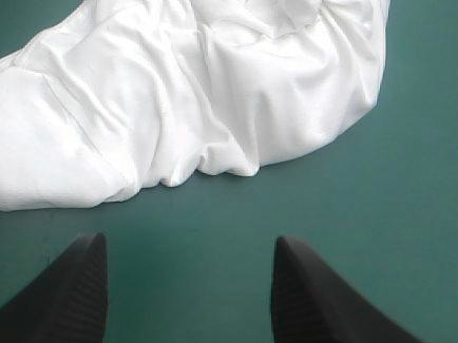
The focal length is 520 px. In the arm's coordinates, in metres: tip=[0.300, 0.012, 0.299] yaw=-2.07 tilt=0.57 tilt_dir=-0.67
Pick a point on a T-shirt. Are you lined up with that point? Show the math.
T-shirt: pixel (196, 67)
Where the gripper would land: (147, 253)
Gap right in the image ≈ 0.027 m
Gap up in the image ≈ 0.120 m
Image right, in the arm's axes = (cos(yaw), sin(yaw)) = (cos(-2.07), sin(-2.07)) = (-0.479, -0.878)
Image up, in the arm's axes = (-sin(yaw), cos(yaw)) = (0.878, -0.479)
Move = gap right × image right + gap up × image up = 0.027 × (-0.479, -0.878) + 0.120 × (0.878, -0.479) = (0.092, -0.081) m
Target = tip + move = (0.300, 0.012) + (0.092, -0.081) = (0.392, -0.069) m
Distance to move = √(0.092² + (-0.081)²) = 0.123 m
Lined up (within 0.02 m)? 0.123 ≥ 0.02, so no
